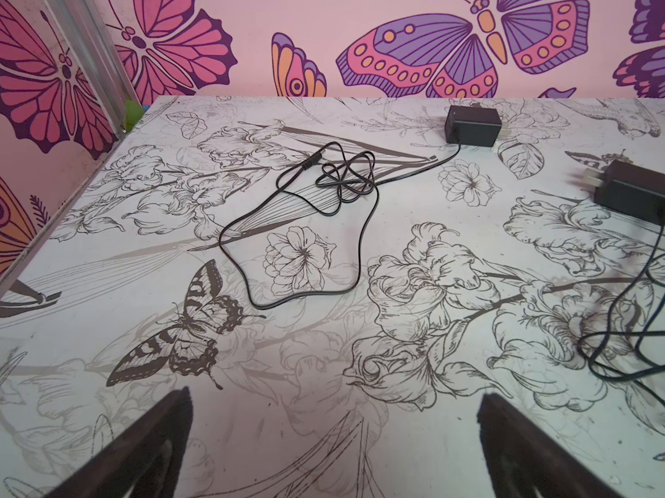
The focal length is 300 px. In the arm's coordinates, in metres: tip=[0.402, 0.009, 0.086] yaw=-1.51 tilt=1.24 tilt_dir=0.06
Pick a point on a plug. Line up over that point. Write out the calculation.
Plug: pixel (636, 190)
Going straight down, the gripper lands at: (330, 461)
Offset right in the picture ≈ 0.250 m
Offset up in the picture ≈ 0.163 m
Picture right, in the arm's axes = (cos(yaw), sin(yaw)) = (cos(-1.51), sin(-1.51)) = (0.061, -0.998)
Picture up, in the arm's axes = (-sin(yaw), cos(yaw)) = (0.998, 0.061)
Move = offset right × picture right + offset up × picture up = 0.250 × (0.061, -0.998) + 0.163 × (0.998, 0.061) = (0.178, -0.240) m
Goal = tip + move = (0.402, 0.009) + (0.178, -0.240) = (0.580, -0.231) m
Length of the move = √(0.178² + (-0.240)²) = 0.299 m
Already lined up (within 0.02 m)? 0.299 ≥ 0.02, so no
